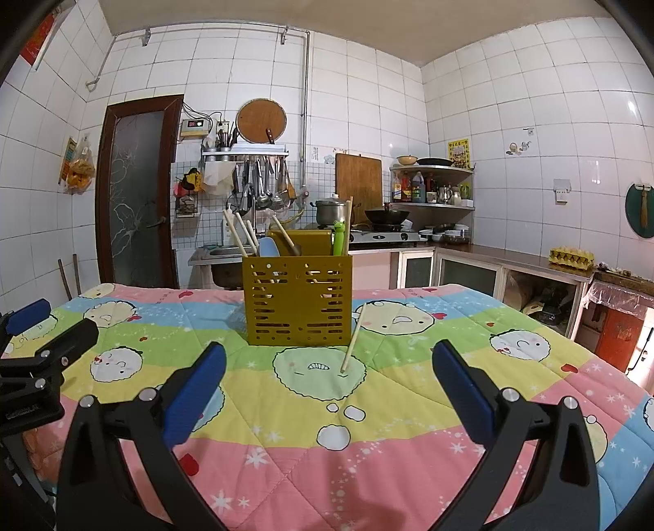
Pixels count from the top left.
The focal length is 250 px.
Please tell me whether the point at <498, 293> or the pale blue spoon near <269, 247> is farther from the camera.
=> point at <498, 293>
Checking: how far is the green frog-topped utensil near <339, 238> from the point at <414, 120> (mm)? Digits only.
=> 2383
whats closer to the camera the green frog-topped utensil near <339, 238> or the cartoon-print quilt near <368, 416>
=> cartoon-print quilt
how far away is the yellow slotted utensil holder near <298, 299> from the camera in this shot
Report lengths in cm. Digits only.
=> 34.3
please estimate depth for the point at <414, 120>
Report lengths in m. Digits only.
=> 2.107
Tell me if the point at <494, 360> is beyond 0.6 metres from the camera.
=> nope
